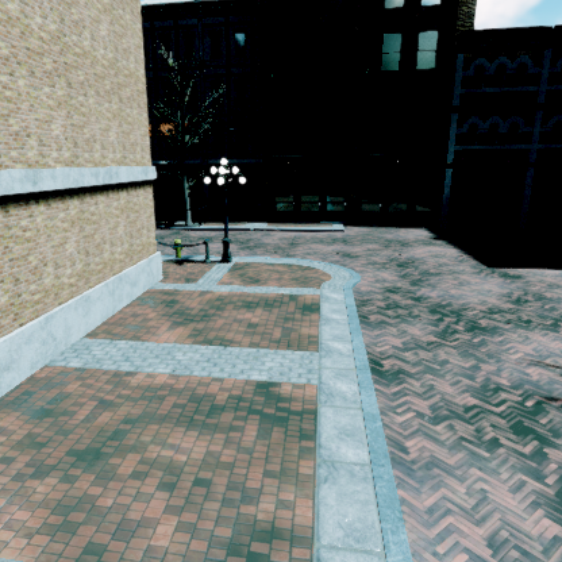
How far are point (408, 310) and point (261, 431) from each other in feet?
21.5

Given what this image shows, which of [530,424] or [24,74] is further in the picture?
[24,74]

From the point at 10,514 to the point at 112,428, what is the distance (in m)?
1.62

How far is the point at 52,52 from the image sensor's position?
7.71m

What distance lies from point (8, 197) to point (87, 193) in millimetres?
2448

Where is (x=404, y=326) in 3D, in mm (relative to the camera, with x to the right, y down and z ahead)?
(2801, 1031, 10260)

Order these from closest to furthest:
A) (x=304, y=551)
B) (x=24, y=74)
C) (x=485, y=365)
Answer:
(x=304, y=551) → (x=24, y=74) → (x=485, y=365)

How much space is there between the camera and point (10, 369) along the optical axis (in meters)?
6.79

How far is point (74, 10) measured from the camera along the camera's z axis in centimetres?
840

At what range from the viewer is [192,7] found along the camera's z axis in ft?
87.8

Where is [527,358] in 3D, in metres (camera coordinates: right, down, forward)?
(4.67, 1.48, 8.72)

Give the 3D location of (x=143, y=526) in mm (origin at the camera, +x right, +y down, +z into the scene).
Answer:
(-1421, 2508, 4370)

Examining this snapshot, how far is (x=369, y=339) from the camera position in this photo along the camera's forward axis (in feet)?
31.0

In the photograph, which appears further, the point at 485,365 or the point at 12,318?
the point at 485,365

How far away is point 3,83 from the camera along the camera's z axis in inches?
257

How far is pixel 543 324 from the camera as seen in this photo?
10498 mm

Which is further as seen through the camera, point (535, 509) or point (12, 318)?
point (12, 318)

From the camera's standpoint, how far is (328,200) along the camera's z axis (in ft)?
84.1

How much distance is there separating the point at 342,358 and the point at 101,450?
446 cm

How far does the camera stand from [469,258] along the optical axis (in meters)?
17.3

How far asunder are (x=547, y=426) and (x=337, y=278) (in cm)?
806

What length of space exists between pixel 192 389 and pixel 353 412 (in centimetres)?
256

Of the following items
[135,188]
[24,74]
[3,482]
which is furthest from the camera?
[135,188]
